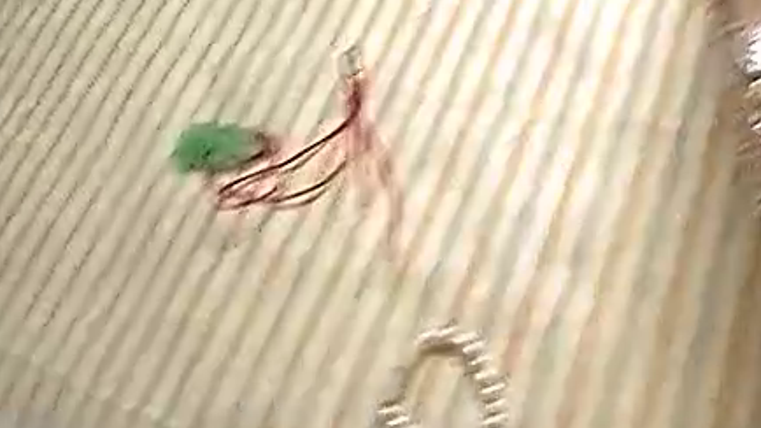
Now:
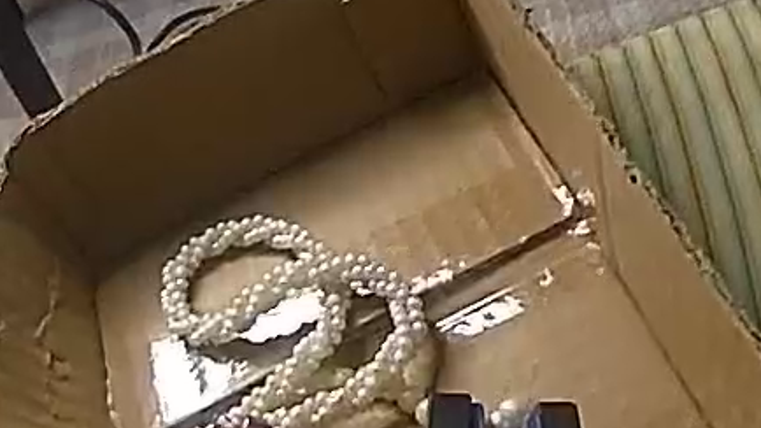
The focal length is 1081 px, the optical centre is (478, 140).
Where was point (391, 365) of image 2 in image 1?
out of view
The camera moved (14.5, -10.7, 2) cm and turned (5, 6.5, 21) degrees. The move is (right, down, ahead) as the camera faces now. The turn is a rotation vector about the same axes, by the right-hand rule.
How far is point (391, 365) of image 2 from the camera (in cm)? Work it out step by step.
Match in image 1: out of view, so can't triangulate
Depth ≈ 28.5 cm
